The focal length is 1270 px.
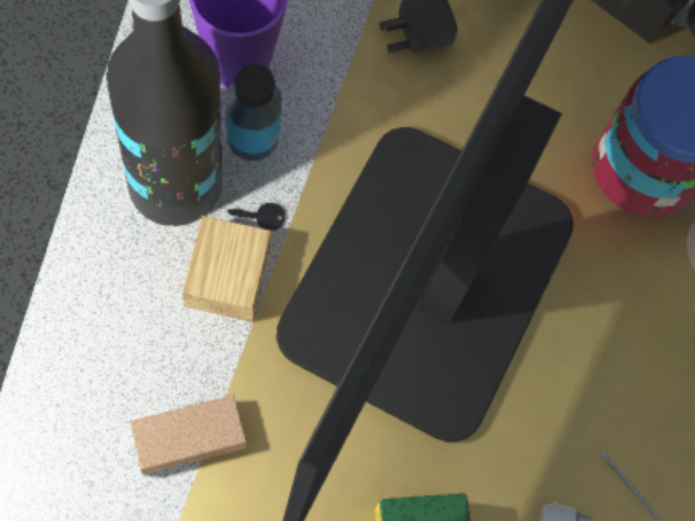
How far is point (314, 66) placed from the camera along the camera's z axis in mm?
1057

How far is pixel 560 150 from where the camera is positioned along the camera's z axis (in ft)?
3.445

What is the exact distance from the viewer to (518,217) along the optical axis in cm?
101.6

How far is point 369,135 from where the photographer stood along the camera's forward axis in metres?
1.040

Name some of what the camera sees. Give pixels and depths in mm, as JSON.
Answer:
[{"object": "bottle", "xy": [253, 113], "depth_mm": 952}]

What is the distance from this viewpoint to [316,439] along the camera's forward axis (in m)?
0.506

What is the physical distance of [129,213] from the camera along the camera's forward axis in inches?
39.41

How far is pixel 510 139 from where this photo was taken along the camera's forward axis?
29.07 inches

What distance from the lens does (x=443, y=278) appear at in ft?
2.974
